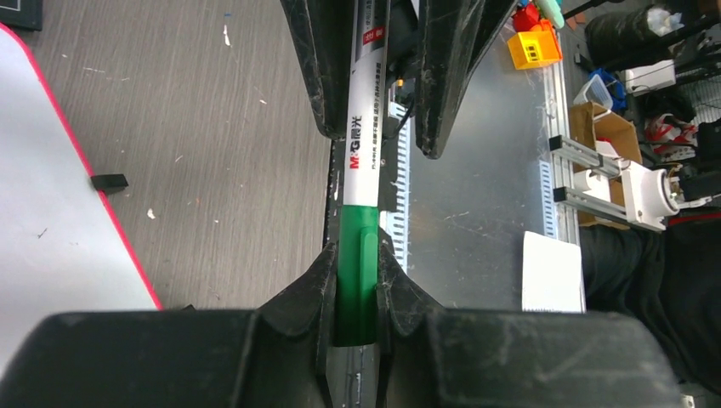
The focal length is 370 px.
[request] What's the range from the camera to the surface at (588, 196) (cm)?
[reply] 78 centimeters
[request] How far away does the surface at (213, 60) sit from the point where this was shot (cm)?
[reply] 43 centimeters
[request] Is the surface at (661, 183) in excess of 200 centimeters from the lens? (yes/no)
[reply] no
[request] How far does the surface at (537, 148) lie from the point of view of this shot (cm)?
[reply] 75 centimeters
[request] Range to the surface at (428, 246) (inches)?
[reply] 21 inches
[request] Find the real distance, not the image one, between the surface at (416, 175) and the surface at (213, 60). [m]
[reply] 0.31 meters
